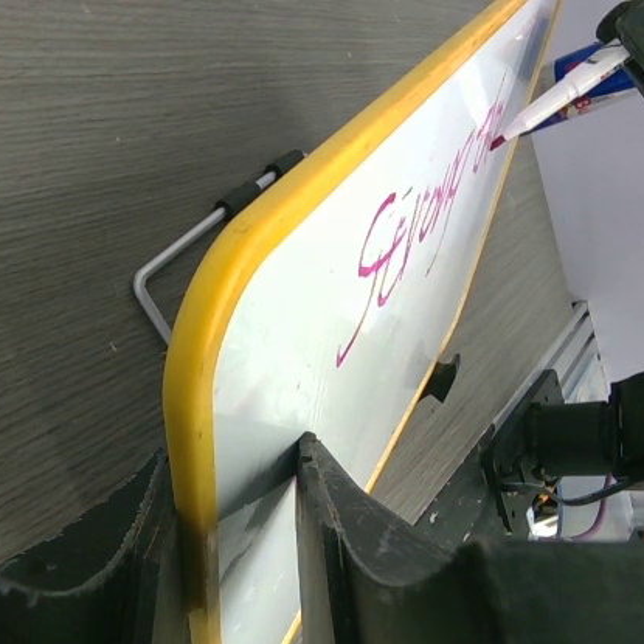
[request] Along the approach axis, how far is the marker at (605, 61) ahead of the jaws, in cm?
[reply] 15.3 centimetres
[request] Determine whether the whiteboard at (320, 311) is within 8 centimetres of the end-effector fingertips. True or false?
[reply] True
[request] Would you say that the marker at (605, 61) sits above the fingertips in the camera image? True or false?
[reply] True
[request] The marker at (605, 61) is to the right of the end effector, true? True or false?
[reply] True
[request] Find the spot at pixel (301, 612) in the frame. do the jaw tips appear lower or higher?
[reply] Higher
